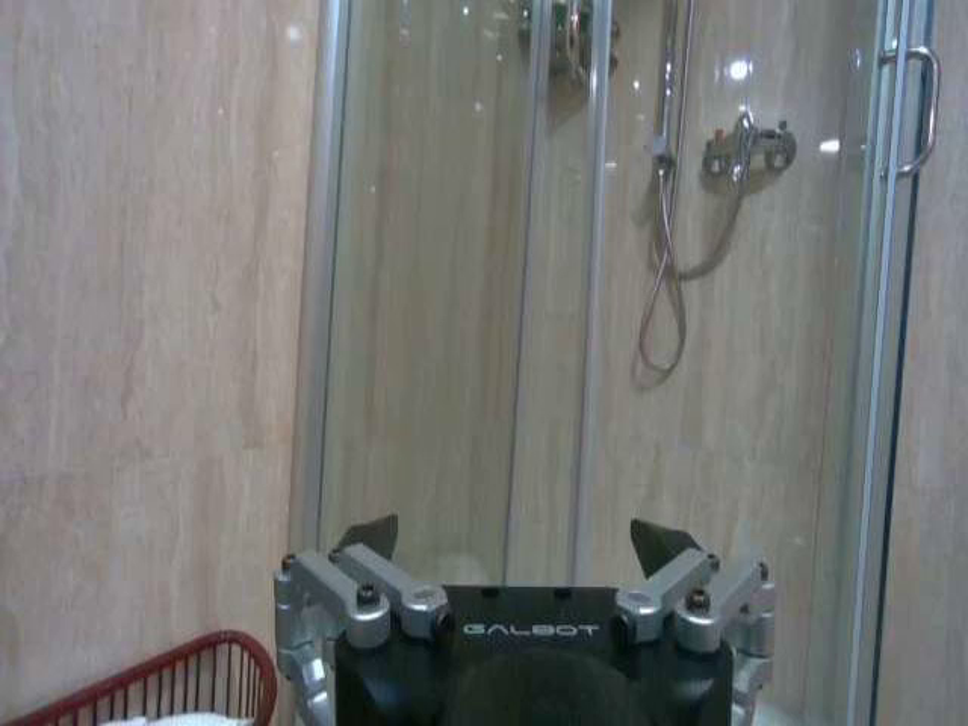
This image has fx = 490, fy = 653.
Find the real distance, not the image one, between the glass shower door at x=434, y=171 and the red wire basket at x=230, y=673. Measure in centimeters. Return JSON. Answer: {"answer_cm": 64.0}
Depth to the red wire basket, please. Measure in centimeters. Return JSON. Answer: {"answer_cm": 72.9}
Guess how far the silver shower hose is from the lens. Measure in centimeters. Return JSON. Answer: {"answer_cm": 76.5}
